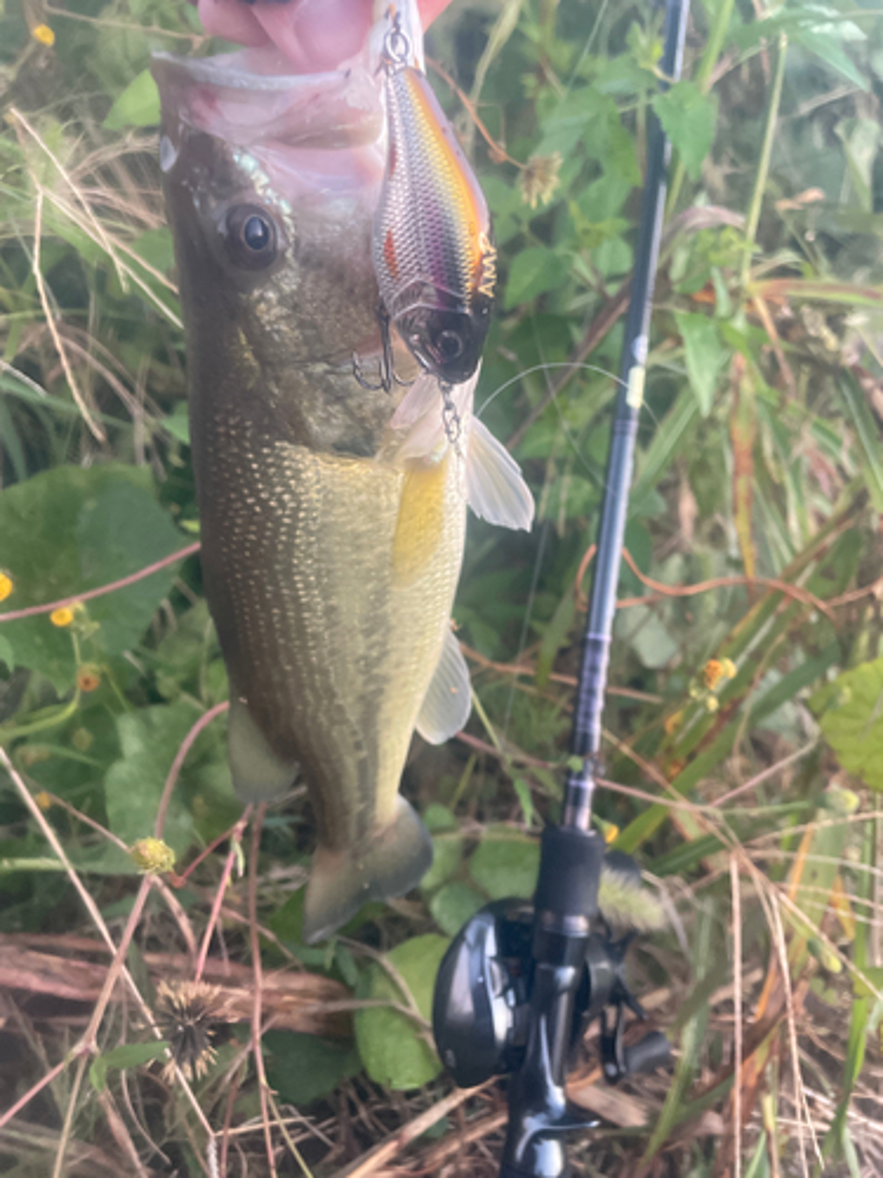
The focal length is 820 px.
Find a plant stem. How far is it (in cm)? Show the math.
Position in the image: (764, 163)
Endpoints: (742, 298), (785, 36)
Apparent size = √((785 - 742)² + (298 - 36)²) = 266 px
Physical size ≈ 8.8 cm
Depth = focal length · physical size / apparent size = 820 · 8.8 / 266 = 27.1 cm
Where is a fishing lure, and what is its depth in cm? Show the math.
Position in the image: (429, 232)
Endpoints: (392, 10), (448, 382)
Apparent size = √((448 - 392)² + (382 - 10)²) = 376 px
Physical size ≈ 7.1 cm
Depth = focal length · physical size / apparent size = 820 · 7.1 / 376 = 15.5 cm
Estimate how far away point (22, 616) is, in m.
0.263
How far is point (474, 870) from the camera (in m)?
0.313
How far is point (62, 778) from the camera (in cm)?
29.5
